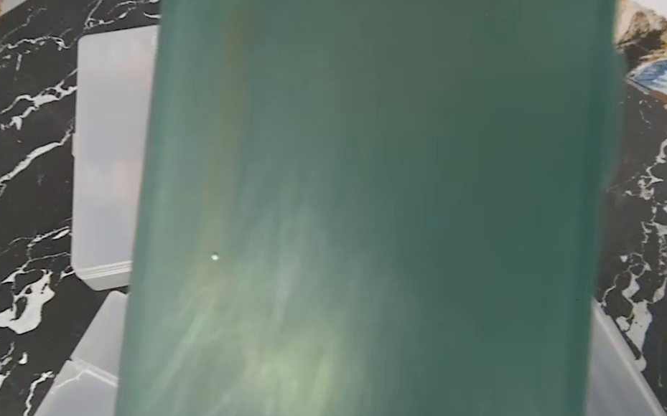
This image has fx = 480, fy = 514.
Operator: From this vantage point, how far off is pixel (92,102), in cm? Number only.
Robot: 32.9
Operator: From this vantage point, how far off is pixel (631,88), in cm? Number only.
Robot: 40.7
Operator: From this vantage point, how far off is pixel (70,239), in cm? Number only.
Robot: 29.6
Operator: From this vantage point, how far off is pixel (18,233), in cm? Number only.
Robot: 29.5
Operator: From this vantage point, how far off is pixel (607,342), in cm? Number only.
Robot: 28.5
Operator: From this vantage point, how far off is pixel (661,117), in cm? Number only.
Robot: 39.2
